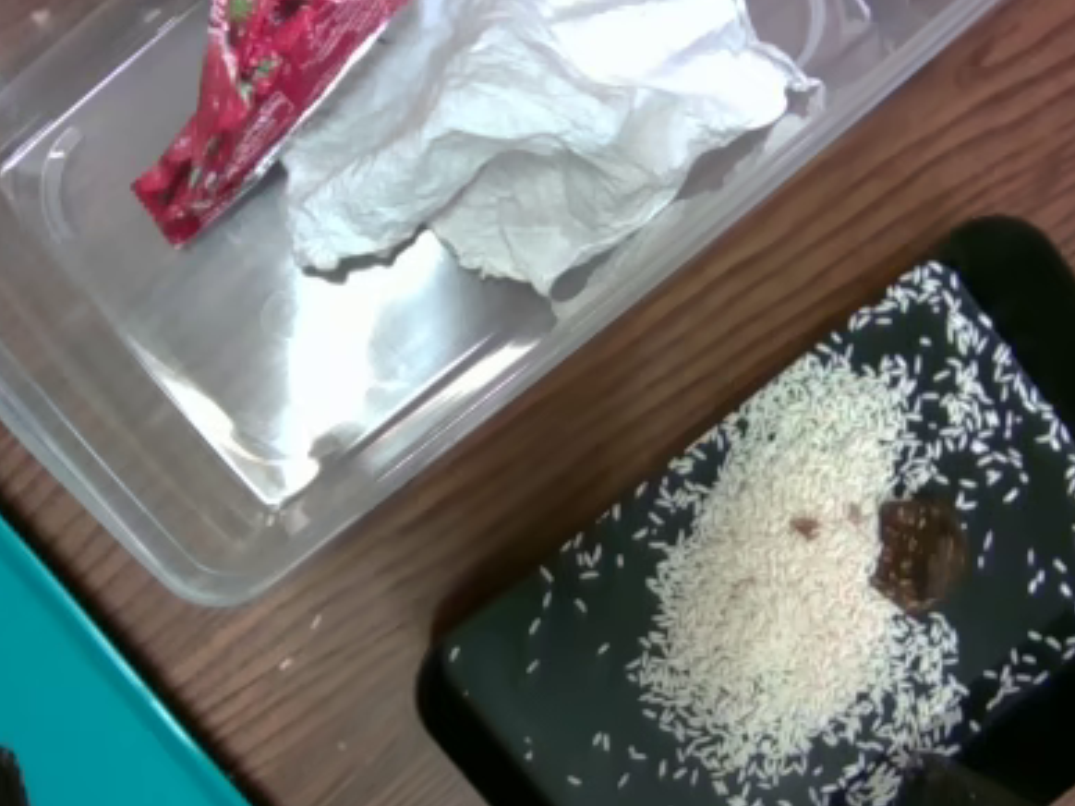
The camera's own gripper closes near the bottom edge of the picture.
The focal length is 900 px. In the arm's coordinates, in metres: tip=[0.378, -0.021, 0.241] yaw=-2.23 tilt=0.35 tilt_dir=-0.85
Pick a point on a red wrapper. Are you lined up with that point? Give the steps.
Red wrapper: at (292, 23)
Spot straight below the gripper: (411, 508)
Gap right in the picture ≈ -0.040 m
Gap up in the picture ≈ 0.161 m
Picture right, in the arm's axes = (cos(yaw), sin(yaw)) = (cos(-2.23), sin(-2.23)) = (-0.612, -0.790)
Picture up, in the arm's axes = (-sin(yaw), cos(yaw)) = (0.790, -0.612)
Move = gap right × picture right + gap up × picture up = -0.040 × (-0.612, -0.790) + 0.161 × (0.790, -0.612) = (0.152, -0.067) m
Target = tip + move = (0.378, -0.021) + (0.152, -0.067) = (0.530, -0.088) m
Distance to move = √(0.152² + (-0.067)²) = 0.166 m
Lined up (within 0.02 m)? 0.166 ≥ 0.02, so no
